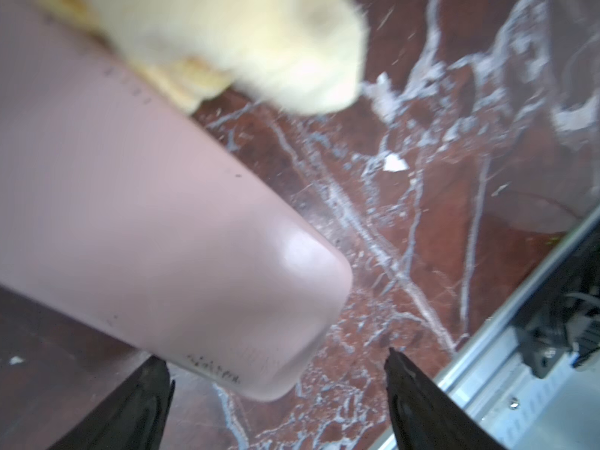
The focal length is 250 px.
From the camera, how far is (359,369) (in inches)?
6.45

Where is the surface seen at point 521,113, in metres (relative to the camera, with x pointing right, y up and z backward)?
(0.156, 0.075, -0.195)

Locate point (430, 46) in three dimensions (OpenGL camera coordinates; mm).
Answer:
(74, 96, -152)

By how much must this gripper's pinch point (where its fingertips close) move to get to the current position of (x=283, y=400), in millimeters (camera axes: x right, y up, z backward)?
(-1, -43, -48)

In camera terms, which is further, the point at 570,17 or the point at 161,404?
the point at 570,17

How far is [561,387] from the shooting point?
0.275m

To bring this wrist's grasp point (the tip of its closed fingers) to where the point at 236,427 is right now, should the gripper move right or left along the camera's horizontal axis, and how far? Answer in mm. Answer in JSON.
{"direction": "left", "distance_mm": 26}

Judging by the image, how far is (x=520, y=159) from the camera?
20.2cm

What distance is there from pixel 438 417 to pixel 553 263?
0.247 metres

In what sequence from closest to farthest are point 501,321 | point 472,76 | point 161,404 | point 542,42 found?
point 161,404, point 472,76, point 542,42, point 501,321

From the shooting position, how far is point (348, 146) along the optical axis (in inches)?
5.43

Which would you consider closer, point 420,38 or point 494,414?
point 420,38

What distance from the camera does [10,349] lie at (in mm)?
87

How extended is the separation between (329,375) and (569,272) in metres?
0.232

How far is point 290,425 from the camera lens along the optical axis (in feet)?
0.483

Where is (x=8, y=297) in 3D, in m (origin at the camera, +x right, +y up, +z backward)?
(-0.109, -0.026, -0.085)

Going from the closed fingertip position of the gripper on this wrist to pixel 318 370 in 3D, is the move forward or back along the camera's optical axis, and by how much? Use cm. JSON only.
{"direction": "forward", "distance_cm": 5.5}

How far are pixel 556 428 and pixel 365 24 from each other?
401mm

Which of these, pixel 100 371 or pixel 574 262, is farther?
pixel 574 262

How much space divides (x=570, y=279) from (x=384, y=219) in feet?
0.649

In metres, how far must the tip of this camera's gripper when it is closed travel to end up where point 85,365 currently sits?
0.082

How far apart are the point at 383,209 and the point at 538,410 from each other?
0.887 ft

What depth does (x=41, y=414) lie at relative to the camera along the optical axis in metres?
0.094

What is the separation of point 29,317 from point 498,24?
0.289 m

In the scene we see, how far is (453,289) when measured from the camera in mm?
191

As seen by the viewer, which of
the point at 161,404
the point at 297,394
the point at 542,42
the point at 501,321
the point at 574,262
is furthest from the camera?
the point at 574,262

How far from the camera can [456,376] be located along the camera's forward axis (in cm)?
20.6
